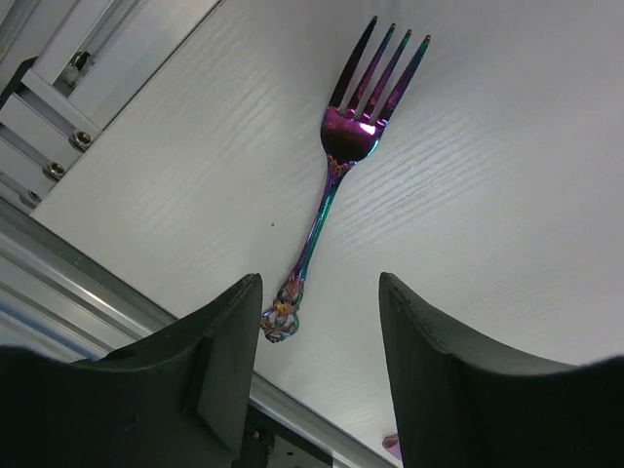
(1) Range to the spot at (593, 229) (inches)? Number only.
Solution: 7.4
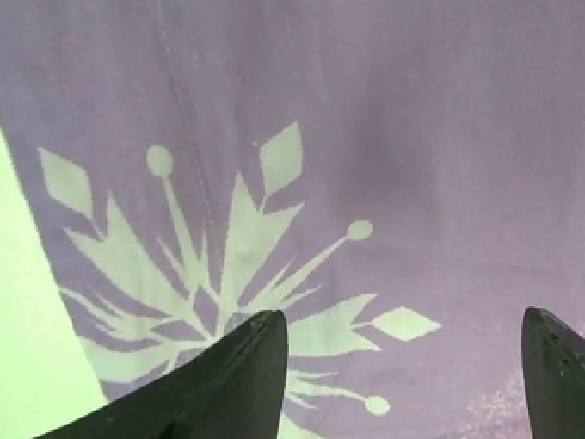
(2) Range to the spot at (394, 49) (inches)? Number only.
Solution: 6.3
